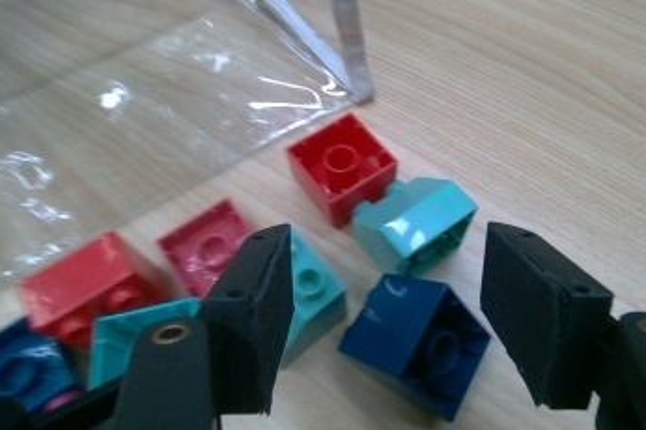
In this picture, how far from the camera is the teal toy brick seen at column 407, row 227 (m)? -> 0.134 m
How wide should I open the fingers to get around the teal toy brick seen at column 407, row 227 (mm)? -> 40 mm
